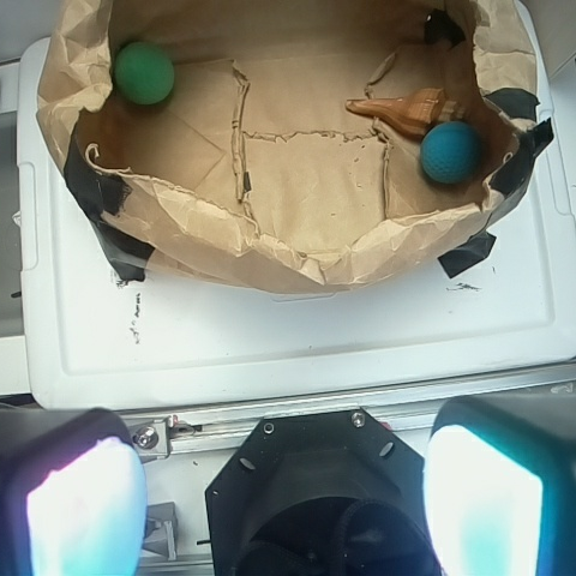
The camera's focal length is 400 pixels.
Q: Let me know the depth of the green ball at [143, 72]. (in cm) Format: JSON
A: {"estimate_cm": 26.1}
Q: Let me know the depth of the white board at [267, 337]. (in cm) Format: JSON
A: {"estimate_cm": 27.8}
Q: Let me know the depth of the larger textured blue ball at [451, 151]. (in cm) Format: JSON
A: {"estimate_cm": 25.3}
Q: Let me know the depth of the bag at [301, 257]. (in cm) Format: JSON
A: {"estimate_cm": 15.4}
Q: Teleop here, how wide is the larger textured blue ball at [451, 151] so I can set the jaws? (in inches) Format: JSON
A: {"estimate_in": 1.5}
